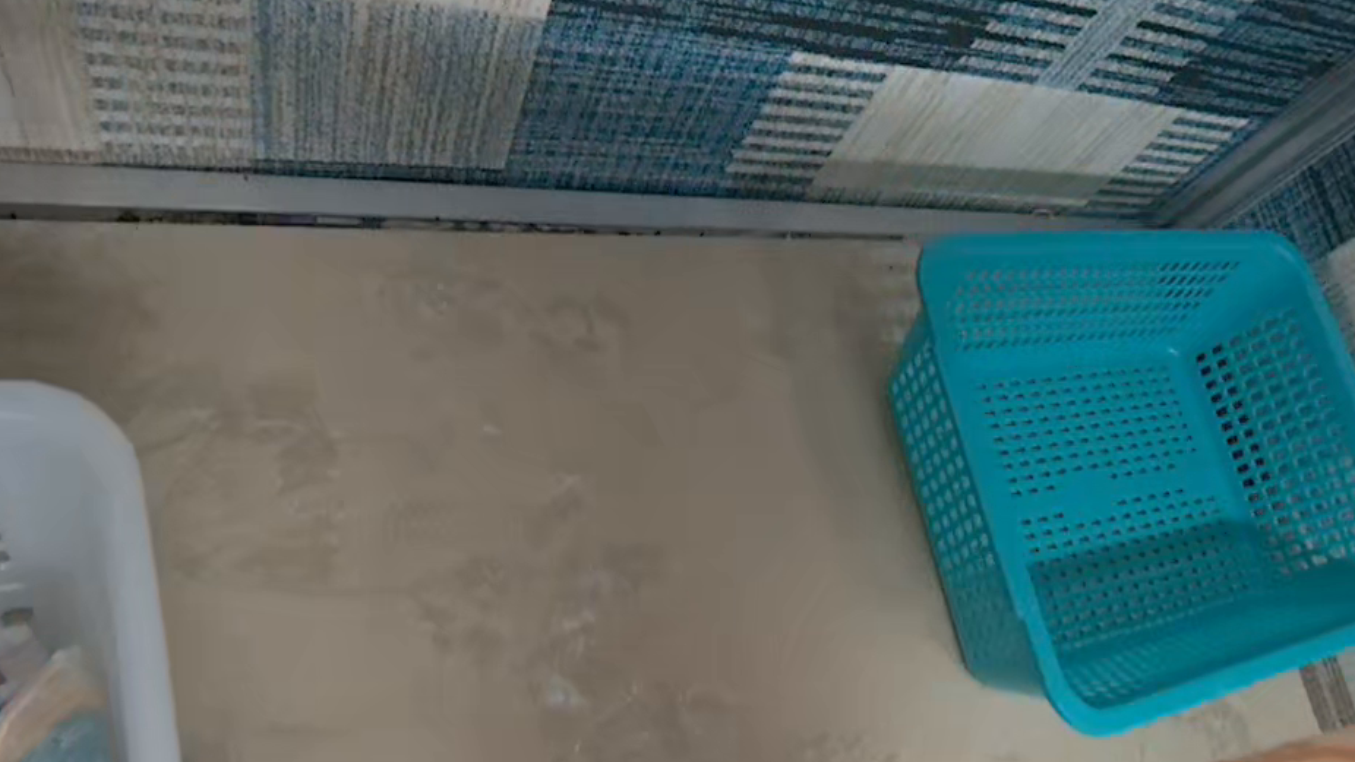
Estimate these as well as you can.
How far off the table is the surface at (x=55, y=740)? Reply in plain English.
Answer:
Measured up from the table, the surface at (x=55, y=740) is at 0.093 meters.
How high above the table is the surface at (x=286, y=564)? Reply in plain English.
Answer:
Measured up from the table, the surface at (x=286, y=564) is at 0.000 meters.
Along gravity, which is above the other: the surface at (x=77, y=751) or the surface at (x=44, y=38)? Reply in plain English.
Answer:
The one that's higher is the surface at (x=77, y=751).
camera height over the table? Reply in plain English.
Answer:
The camera is 0.485 meters above the table.
